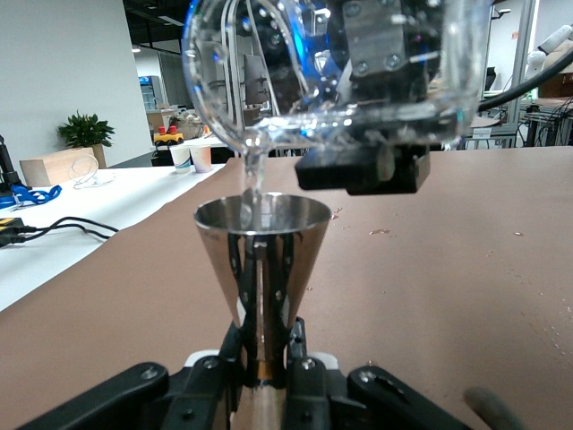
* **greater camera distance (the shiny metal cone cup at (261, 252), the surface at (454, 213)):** the surface at (454, 213)
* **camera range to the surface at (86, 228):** 0.708 m
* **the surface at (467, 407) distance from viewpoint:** 0.252 m
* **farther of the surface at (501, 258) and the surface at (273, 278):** the surface at (501, 258)
